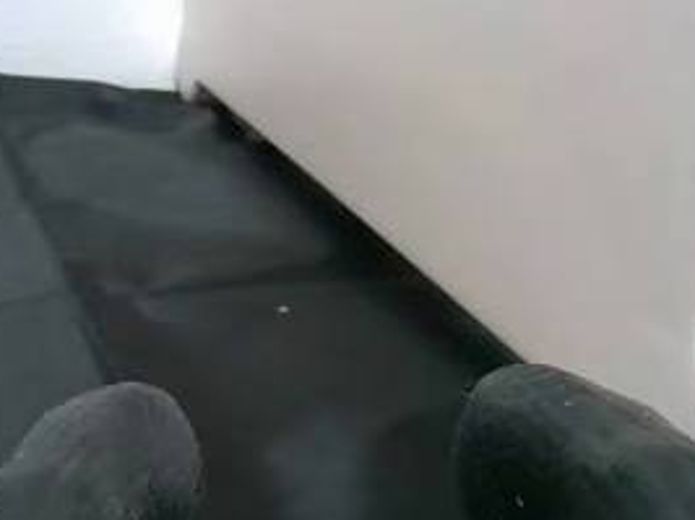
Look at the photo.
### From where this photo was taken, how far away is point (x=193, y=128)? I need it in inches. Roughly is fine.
It's 22 in away.

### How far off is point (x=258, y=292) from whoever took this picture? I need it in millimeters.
Close to 372 mm.

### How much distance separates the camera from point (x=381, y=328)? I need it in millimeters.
It's about 352 mm away.

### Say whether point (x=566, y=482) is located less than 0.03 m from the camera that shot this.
no

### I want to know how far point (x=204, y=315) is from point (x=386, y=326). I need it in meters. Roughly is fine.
About 0.06 m, straight-line.

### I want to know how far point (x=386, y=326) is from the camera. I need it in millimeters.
354 mm, roughly.

